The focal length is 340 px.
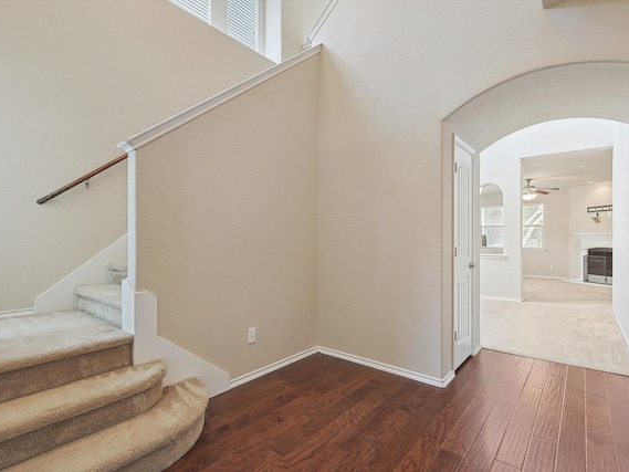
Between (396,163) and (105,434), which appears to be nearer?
(105,434)

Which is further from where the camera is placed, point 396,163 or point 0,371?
point 396,163

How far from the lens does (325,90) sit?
10.7 feet

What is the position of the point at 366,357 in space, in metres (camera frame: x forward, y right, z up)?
(3.01, 0.45, -1.07)

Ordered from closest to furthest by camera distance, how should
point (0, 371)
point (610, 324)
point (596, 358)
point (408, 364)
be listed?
point (0, 371) → point (408, 364) → point (596, 358) → point (610, 324)

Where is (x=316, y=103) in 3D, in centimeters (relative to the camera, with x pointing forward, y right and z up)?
(330, 2, 128)

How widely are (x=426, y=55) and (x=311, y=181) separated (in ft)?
4.53

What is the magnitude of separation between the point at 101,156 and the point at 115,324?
5.10ft

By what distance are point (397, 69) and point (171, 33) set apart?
232 cm

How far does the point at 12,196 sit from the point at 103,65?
4.37 feet

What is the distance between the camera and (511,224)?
6.36 meters

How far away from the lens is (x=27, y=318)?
7.76ft

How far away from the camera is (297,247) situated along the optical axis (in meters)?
3.09

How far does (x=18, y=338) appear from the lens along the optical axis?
6.22 feet

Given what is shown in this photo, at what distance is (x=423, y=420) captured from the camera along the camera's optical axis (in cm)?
213

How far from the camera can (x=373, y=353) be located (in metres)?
2.98

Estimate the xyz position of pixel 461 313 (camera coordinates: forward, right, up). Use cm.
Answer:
(305, 129, -68)

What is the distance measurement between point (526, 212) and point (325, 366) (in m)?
9.86

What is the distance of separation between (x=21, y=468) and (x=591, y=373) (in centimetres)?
389

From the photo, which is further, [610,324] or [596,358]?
[610,324]

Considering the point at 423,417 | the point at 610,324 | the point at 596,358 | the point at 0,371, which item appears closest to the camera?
the point at 0,371

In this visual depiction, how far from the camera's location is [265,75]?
2.73m

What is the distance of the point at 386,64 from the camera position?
9.45ft
